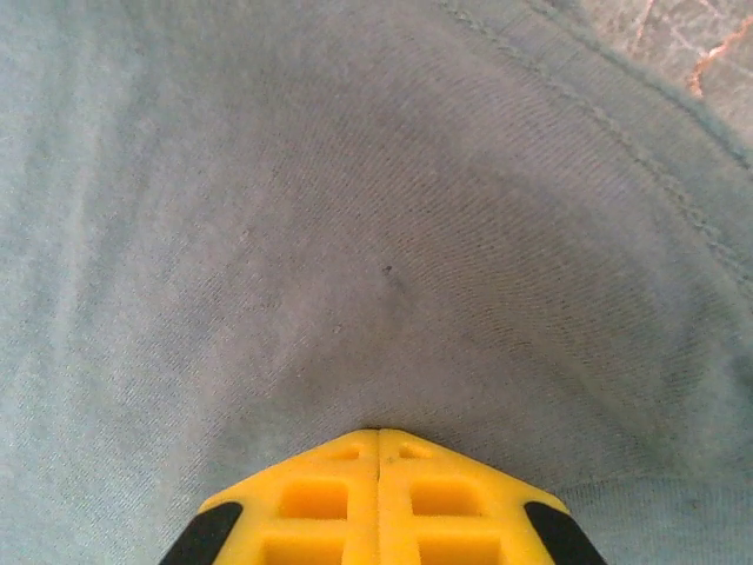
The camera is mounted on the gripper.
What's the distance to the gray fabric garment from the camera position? About 3.5 inches.
